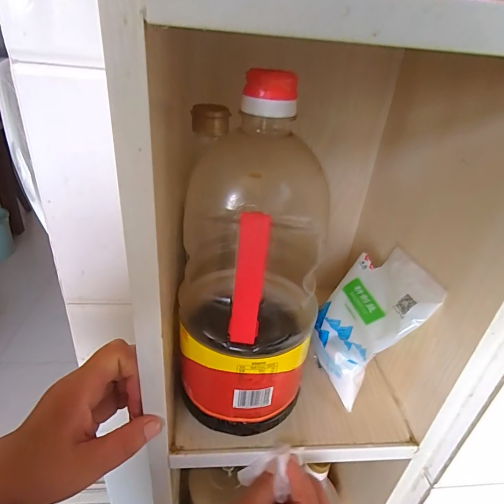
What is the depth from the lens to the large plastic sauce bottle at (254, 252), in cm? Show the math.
Opposite edges: (270, 69), (236, 435)
Real size across the view: about 28.5 cm
Apparent size = sqrt((270 - 236)^2 + (435 - 69)^2) = 368 px
Focal length: about 360 px
Depth = focal length * real size / apparent size = 360 * 28.5 / 368 = 27.9 cm
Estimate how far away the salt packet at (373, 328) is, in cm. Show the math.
Opposite edges: (416, 263), (324, 370)
Real size across the view: about 14.0 cm
Apparent size = sqrt((416 - 324)^2 + (370 - 263)^2) = 141 px
Depth = focal length * real size / apparent size = 360 * 14.0 / 141 = 35.7 cm
